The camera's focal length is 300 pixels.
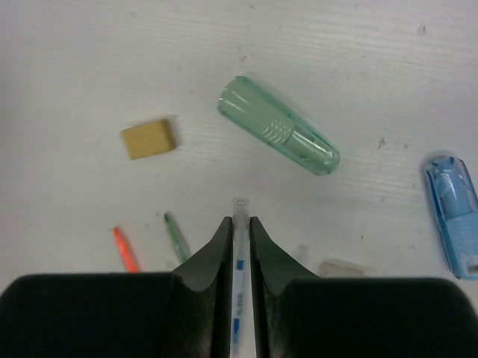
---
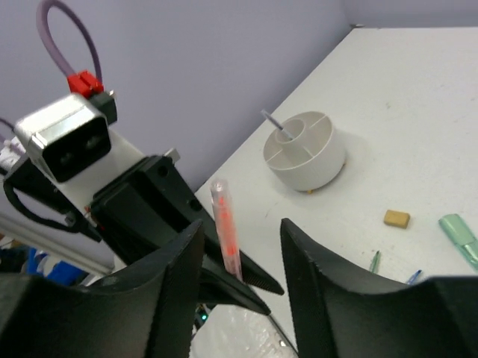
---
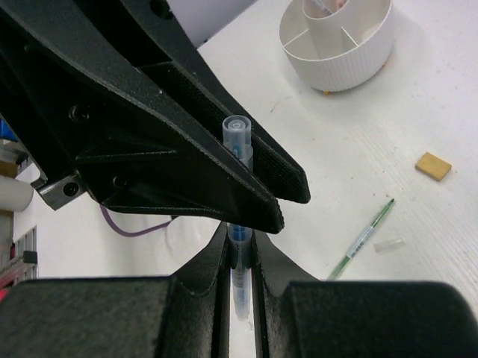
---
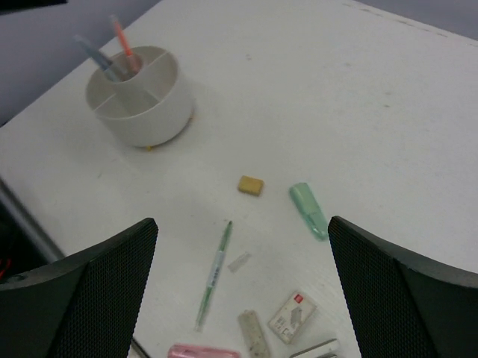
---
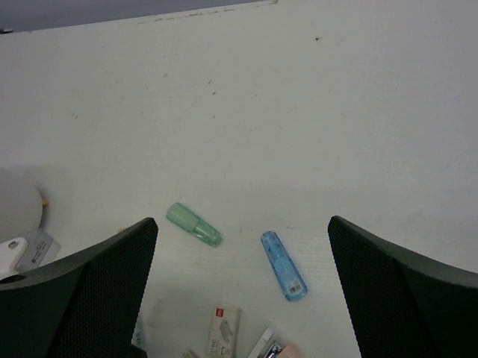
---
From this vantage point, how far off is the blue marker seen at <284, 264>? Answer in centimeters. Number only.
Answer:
34.0
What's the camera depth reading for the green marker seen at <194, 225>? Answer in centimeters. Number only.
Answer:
38.4
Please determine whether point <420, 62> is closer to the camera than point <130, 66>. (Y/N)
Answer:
Y
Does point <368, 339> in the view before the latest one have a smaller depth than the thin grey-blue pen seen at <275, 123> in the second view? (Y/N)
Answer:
Y
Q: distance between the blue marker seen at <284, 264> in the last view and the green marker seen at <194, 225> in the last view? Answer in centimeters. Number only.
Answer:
12.5
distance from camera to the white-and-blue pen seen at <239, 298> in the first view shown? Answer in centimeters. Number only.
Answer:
23.8
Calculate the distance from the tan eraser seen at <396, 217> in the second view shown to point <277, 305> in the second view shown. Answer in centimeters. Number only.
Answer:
23.7
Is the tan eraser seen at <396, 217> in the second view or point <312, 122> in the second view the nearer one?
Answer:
tan eraser seen at <396, 217> in the second view
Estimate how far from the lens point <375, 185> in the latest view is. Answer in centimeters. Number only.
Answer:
36.6
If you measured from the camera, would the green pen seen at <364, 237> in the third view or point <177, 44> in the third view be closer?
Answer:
point <177, 44> in the third view
